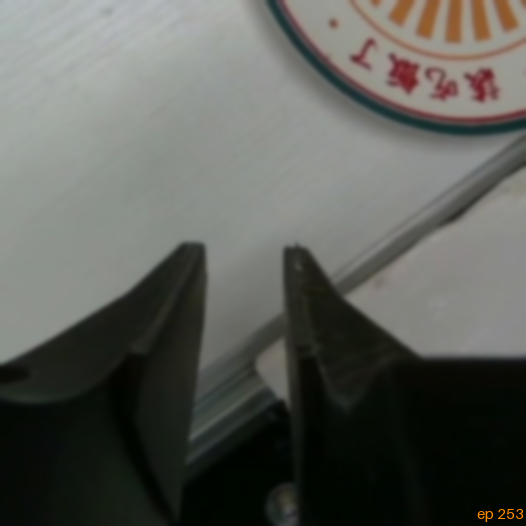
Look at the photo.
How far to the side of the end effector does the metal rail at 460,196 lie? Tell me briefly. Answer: About 8.4 cm to the right, I think.
